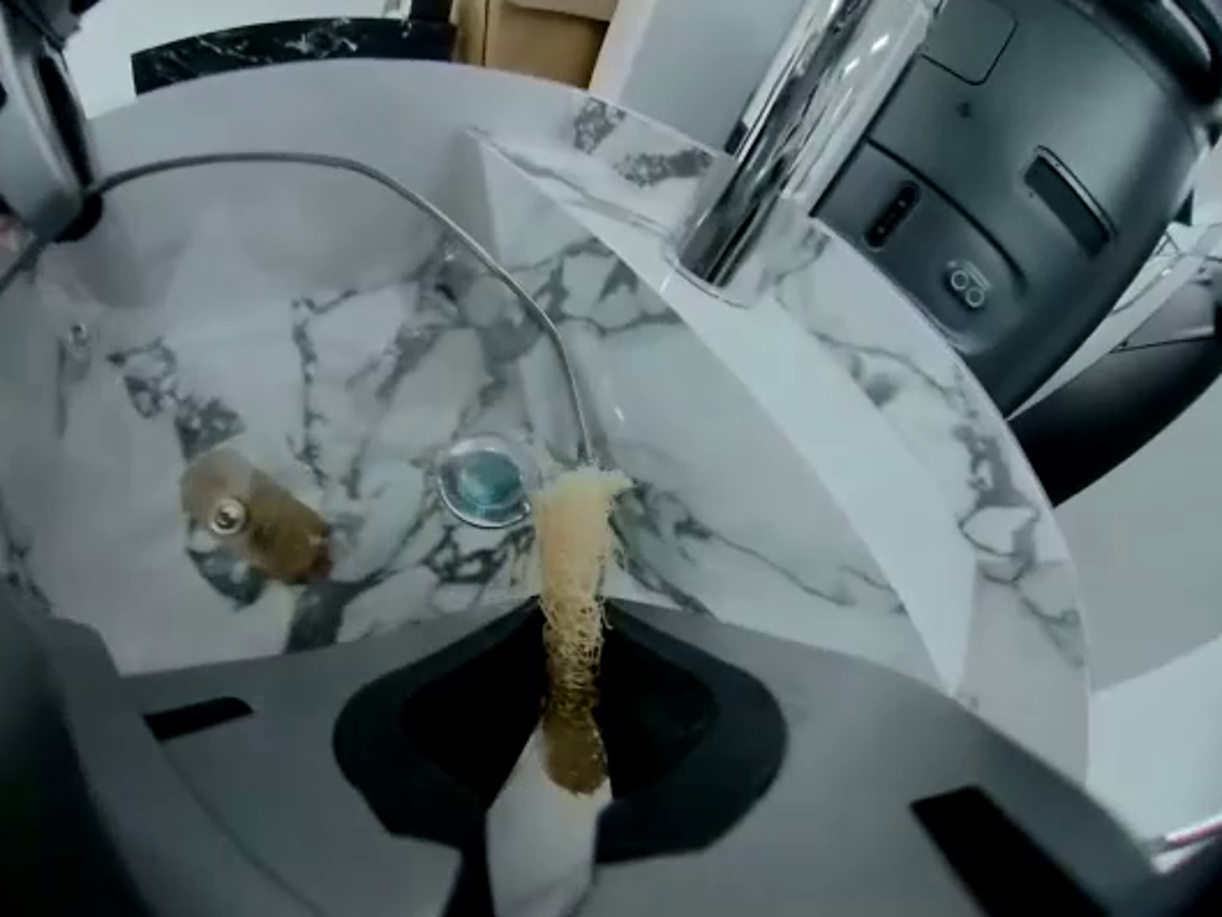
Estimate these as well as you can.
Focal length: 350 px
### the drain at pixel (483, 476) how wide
about 5.5 cm

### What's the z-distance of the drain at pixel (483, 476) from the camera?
about 20.0 cm

